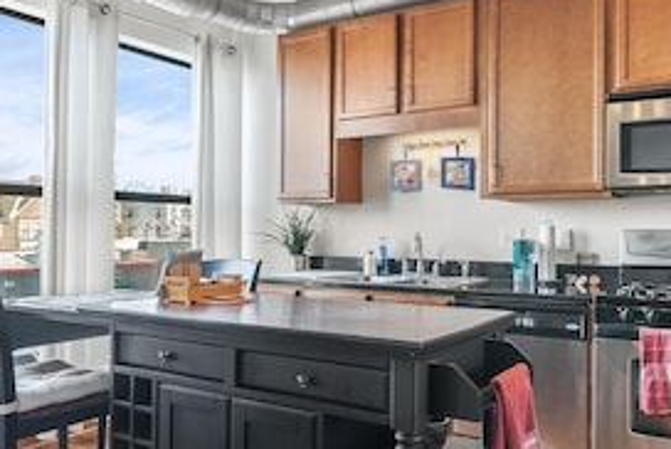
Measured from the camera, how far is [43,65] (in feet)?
12.6

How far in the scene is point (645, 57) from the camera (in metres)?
2.96

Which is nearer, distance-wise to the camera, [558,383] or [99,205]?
[558,383]

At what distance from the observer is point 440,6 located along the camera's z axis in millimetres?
3667

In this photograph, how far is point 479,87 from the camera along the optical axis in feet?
11.6

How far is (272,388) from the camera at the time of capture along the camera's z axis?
5.71 ft

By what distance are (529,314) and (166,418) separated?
5.67 feet

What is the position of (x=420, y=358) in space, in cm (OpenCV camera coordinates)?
(20, 31, 147)

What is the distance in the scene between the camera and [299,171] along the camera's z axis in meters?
4.38

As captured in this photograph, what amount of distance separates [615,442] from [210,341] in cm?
186

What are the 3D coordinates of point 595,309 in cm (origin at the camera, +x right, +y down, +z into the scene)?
(117, 38, 275)

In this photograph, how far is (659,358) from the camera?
2513mm

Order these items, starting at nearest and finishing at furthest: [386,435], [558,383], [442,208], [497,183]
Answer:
[386,435], [558,383], [497,183], [442,208]

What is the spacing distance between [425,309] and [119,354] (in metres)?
0.98

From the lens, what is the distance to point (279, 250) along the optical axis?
16.1 feet

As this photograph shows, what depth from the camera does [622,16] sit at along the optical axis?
3.01 metres

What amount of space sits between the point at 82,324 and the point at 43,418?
33 centimetres

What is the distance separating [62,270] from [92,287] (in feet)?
0.68

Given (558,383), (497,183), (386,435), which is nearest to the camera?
(386,435)

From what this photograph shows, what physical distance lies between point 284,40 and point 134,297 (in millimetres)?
2358

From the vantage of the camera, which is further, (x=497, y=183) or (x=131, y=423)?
(x=497, y=183)

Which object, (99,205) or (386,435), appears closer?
(386,435)

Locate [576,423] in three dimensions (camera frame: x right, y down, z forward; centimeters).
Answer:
(111, 91, 282)
